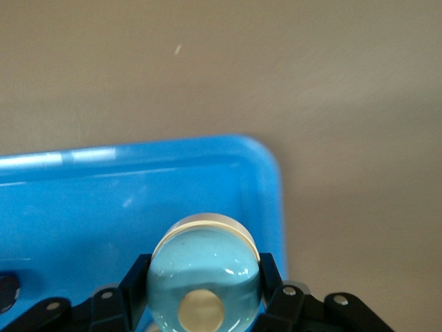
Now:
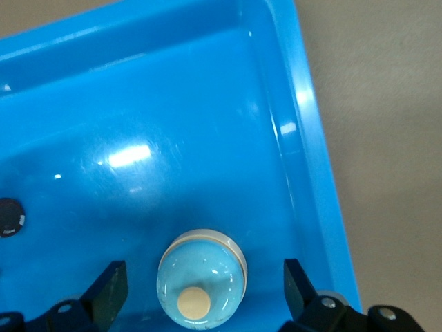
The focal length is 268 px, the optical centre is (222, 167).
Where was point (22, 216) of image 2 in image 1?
[17, 289]
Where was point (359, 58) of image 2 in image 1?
[323, 202]
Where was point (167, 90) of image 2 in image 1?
[164, 203]
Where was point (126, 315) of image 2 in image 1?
out of view
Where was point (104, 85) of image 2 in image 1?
[107, 189]
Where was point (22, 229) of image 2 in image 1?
[16, 299]
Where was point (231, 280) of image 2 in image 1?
out of view
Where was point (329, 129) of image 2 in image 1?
[291, 252]
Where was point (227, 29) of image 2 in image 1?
[222, 164]
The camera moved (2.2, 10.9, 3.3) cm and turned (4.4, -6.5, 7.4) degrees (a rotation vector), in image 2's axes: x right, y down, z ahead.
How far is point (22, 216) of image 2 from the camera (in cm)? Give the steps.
Match in image 1: (17, 289)
Lens distortion: small
Corrected for the turn = (17, 289) rotated by (-4.4, 6.5, -7.4) degrees = (72, 328)
Shift in y = 328 - 216 = 112 px
Pixels from centre = 328 - 167 = 161 px
Depth = (focal length * move down - pixels from centre * move ahead) / shift = (268 * 10.9 - 161 * 3.3) / 112 = (2921.2 - 531.3) / 112 = 2389.9 / 112 = 21.3 cm
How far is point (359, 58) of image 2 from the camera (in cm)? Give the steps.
Match in image 1: (323, 202)
Lens distortion: small
Corrected for the turn = (323, 202) rotated by (-4.4, 6.5, -7.4) degrees = (366, 209)
Shift in y = 209 - 58 = 151 px
Pixels from centre = 209 - 167 = 42 px
Depth = (focal length * move down - pixels from centre * move ahead) / shift = (268 * 10.9 - 42 * 3.3) / 151 = (2921.2 - 138.6) / 151 = 2782.6 / 151 = 18.4 cm
